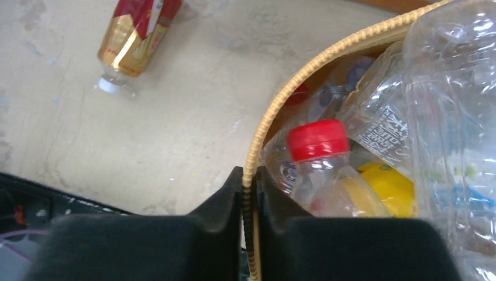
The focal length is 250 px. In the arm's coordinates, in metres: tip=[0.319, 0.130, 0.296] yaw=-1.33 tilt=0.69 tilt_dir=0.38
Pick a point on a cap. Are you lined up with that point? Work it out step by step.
Cap: at (317, 140)
Going straight down, the gripper lands at: (271, 117)
Error right in the image ≈ 0.039 m
Error up in the image ≈ 0.019 m (measured parallel to the ground, though from here the point appears below the landing spot)
Image right, in the arm's axes = (cos(yaw), sin(yaw)) = (cos(-1.33), sin(-1.33)) = (0.238, -0.971)
Image up, in the arm's axes = (-sin(yaw), cos(yaw)) = (0.971, 0.238)
Move = error right · image right + error up · image up = 0.039 · (0.238, -0.971) + 0.019 · (0.971, 0.238) = (0.028, -0.033) m
Target = tip + move = (0.319, 0.130) + (0.028, -0.033) = (0.347, 0.097) m
Distance to move = √(0.028² + (-0.033)²) = 0.043 m
Lined up (within 0.02 m)? 0.043 ≥ 0.02, so no
